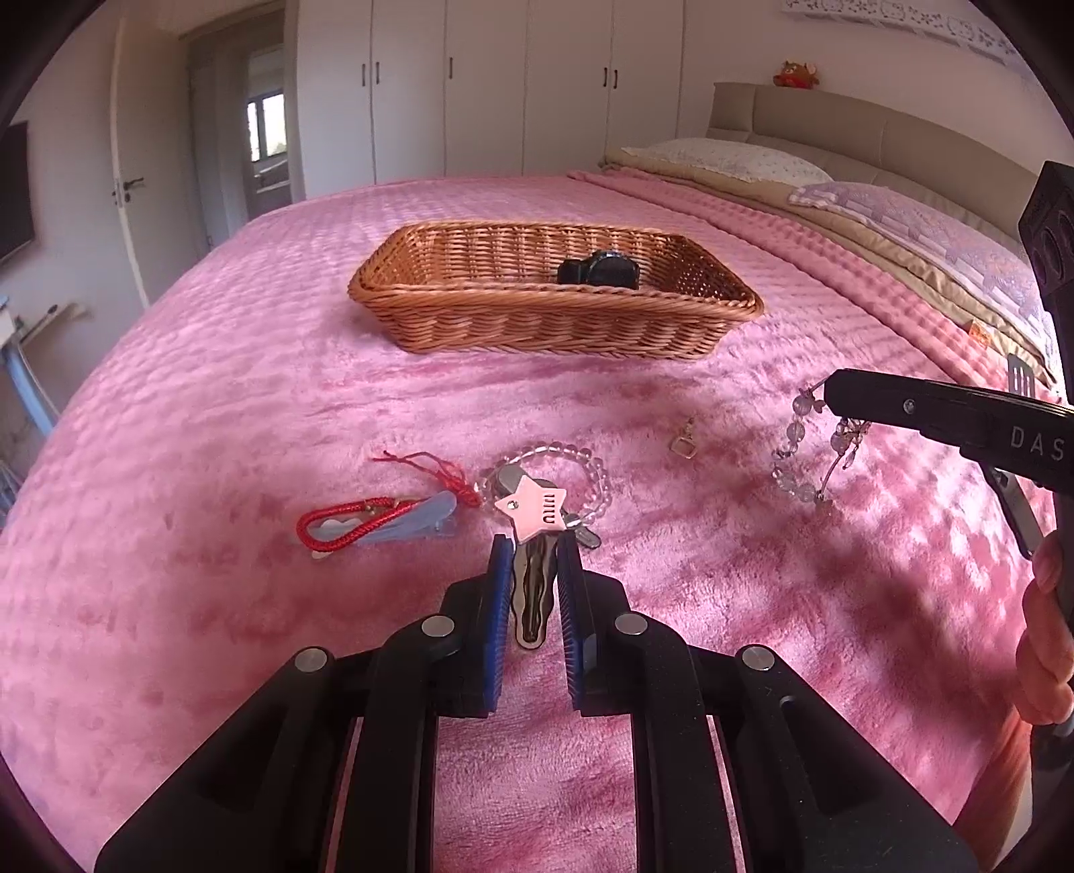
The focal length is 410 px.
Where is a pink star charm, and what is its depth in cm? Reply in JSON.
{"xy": [535, 508], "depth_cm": 12.8}
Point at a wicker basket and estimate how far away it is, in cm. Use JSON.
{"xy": [445, 268], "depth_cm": 37.1}
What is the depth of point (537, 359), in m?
0.279
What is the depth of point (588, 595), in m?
0.089
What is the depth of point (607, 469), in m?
0.203
